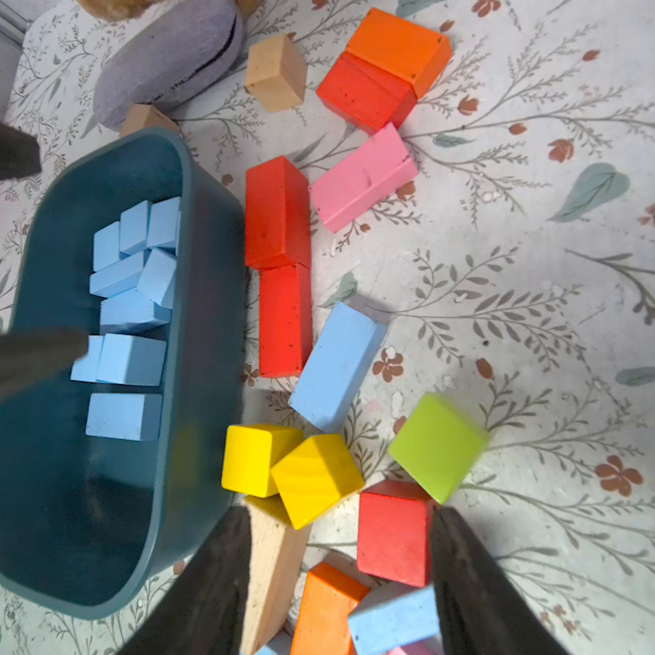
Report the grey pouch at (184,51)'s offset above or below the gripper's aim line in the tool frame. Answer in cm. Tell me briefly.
Move 12.4 cm up.
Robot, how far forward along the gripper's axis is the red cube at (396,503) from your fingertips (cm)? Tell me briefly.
Estimated 4.7 cm.
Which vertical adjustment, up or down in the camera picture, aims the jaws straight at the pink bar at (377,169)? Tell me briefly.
In the picture, up.
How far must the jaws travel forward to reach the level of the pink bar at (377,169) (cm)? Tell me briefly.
I'd say 16.2 cm.
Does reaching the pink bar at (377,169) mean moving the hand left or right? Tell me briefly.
Going by the photo, right.
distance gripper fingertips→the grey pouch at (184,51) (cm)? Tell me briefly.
About 32.6 cm.
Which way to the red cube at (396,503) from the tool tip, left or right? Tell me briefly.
I'm going with right.
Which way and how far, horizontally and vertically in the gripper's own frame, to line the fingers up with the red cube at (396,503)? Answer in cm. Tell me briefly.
It's 2.2 cm right and 5.0 cm down.
